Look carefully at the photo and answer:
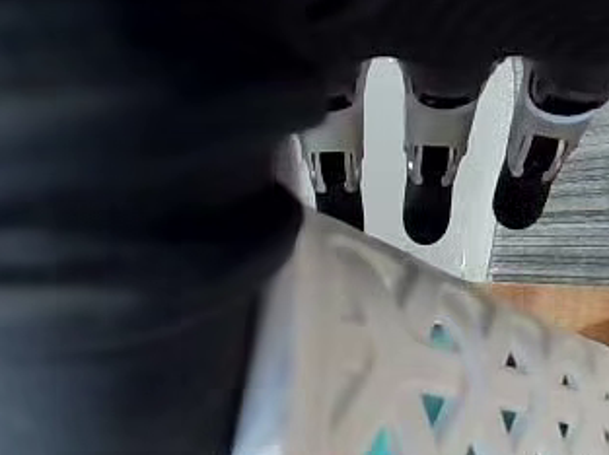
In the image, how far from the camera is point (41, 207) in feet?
0.159

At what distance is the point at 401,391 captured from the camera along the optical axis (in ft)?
0.269

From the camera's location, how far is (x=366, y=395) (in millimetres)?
77

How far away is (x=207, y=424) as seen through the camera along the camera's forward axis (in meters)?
0.063

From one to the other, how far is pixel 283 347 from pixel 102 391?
2.0 centimetres

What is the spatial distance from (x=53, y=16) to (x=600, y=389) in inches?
5.07

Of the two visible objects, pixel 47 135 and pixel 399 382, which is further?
pixel 399 382

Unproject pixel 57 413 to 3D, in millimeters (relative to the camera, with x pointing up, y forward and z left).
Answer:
(-17, 56, 22)

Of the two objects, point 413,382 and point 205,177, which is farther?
point 413,382

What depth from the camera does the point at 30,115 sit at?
4.5 centimetres

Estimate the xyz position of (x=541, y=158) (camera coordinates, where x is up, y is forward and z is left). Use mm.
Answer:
(17, 141, -58)

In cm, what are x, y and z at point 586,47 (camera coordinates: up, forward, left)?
(2.4, 7.7, -3.7)

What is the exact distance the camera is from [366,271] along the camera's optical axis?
0.081m

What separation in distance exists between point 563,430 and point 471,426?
33 mm

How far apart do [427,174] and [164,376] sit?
114mm

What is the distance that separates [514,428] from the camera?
0.099 metres

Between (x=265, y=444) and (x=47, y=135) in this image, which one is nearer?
(x=47, y=135)

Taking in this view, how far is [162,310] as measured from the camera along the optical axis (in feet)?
0.176

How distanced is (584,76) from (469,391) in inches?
2.09

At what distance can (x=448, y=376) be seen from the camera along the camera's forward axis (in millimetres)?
90
